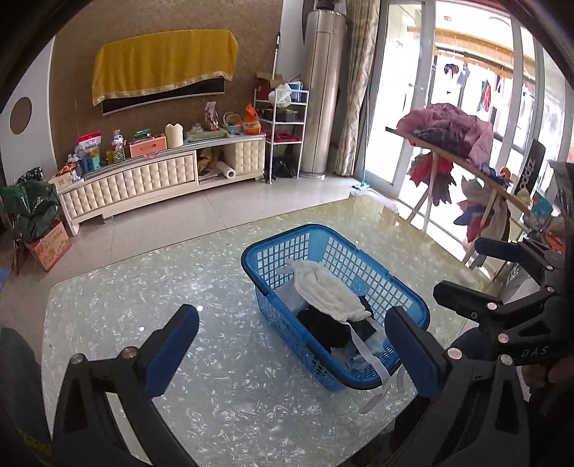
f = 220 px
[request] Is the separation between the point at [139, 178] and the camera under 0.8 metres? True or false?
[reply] False
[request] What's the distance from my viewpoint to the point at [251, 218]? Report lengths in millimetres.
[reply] 1423 millimetres
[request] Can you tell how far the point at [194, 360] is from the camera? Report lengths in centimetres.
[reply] 29.7 centimetres
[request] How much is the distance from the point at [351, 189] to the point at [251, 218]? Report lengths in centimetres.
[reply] 104.5 centimetres
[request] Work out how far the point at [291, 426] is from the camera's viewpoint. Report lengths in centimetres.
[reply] 23.2 centimetres
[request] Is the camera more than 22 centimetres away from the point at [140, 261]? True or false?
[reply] True
